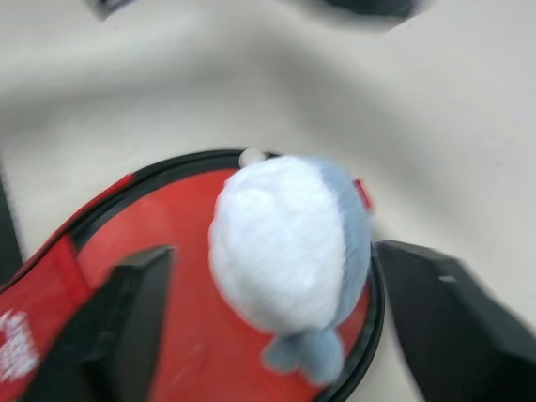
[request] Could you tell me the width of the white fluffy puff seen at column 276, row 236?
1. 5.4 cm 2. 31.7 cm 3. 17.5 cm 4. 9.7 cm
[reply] 1
